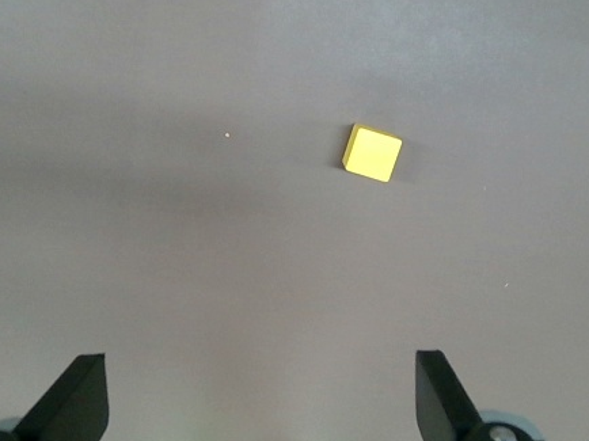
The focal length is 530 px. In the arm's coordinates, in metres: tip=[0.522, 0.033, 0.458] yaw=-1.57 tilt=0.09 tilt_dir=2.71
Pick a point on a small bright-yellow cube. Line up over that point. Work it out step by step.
Small bright-yellow cube: at (372, 148)
Going straight down, the gripper lands at: (297, 144)
Error right in the image ~ 0.083 m
Error up in the image ~ 0.001 m
Image right, in the arm's axes = (cos(yaw), sin(yaw)) = (cos(-1.57), sin(-1.57)) = (0.001, -1.000)
Image up, in the arm's axes = (-sin(yaw), cos(yaw)) = (1.000, 0.001)
Move = error right * image right + error up * image up = 0.083 * (0.001, -1.000) + 0.001 * (1.000, 0.001) = (0.001, -0.083) m
Goal = tip + move = (0.522, 0.033) + (0.001, -0.083) = (0.523, -0.050) m
Length of the move = sqrt(0.001**2 + (-0.083)**2) = 0.083 m
Lined up already (within 0.02 m)? 0.083 >= 0.02, so no
